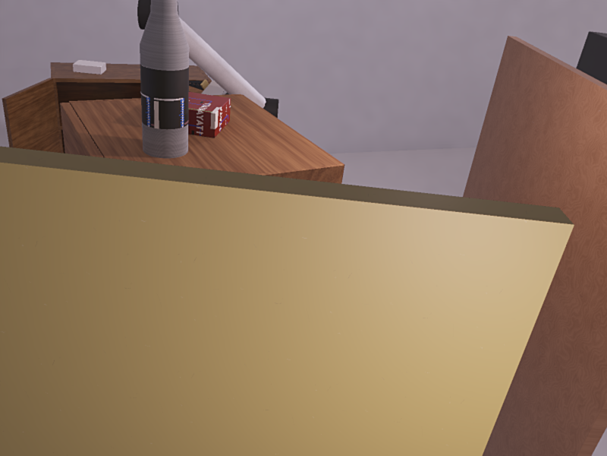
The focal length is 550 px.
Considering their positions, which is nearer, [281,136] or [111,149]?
[111,149]

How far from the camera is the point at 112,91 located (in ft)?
7.778

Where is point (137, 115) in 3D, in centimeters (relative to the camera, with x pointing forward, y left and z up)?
(85.8, 26.0, 17.7)

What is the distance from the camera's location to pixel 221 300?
1.025ft

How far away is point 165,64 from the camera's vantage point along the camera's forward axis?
26.12 inches

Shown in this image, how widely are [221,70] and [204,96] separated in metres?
0.290

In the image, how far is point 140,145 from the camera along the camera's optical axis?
2.463 ft

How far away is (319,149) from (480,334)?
0.533 m

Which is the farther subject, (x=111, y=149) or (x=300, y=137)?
(x=300, y=137)

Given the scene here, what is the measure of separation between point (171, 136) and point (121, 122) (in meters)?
0.155

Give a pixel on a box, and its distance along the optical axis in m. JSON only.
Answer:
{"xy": [207, 114], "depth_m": 0.791}

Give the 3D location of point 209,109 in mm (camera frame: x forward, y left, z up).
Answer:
(799, 138, 172)

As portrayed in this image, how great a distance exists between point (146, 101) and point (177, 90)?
0.043 metres

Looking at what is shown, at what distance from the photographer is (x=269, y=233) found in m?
0.291

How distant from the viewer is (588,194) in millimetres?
833

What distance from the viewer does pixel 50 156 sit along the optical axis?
0.286m

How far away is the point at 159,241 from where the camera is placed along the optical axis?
29.4 centimetres
